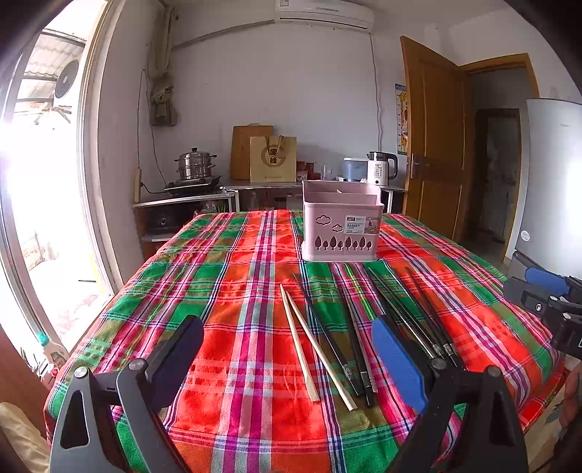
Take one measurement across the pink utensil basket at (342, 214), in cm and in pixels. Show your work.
Real size ≈ 14.0 cm
Opposite edges: (303, 221), (380, 222)
Apparent size = sqrt((380 - 303)^2 + (222 - 221)^2) = 77 px
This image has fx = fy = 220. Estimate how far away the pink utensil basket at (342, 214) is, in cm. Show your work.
Distance = focal length * real size / apparent size = 220 * 14.0 / 77 = 40.0 cm
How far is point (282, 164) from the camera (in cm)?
141.5
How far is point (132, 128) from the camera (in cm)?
104.4
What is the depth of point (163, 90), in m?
1.172
